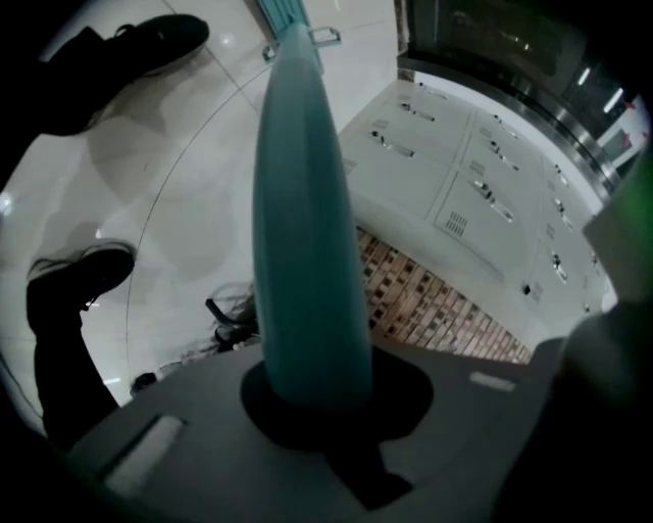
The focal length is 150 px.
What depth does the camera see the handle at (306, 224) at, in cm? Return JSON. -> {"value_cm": 7.4}
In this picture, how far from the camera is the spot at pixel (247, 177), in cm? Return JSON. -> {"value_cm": 38.5}
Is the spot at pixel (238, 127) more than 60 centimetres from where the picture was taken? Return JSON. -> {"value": false}
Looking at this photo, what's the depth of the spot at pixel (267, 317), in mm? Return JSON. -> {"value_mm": 71}
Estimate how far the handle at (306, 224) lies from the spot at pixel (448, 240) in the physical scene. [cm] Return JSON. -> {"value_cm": 50.7}
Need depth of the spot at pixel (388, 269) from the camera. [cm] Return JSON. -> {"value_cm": 83.5}
